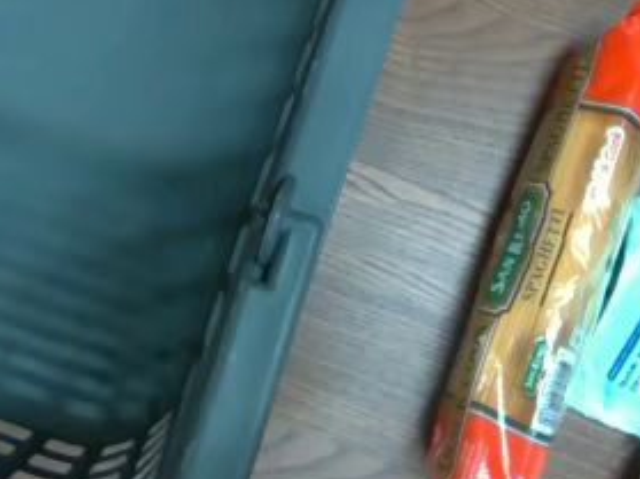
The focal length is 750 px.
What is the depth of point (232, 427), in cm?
17.2
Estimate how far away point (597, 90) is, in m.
0.42
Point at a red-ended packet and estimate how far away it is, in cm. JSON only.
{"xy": [567, 209], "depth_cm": 40.9}
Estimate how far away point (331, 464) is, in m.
0.43
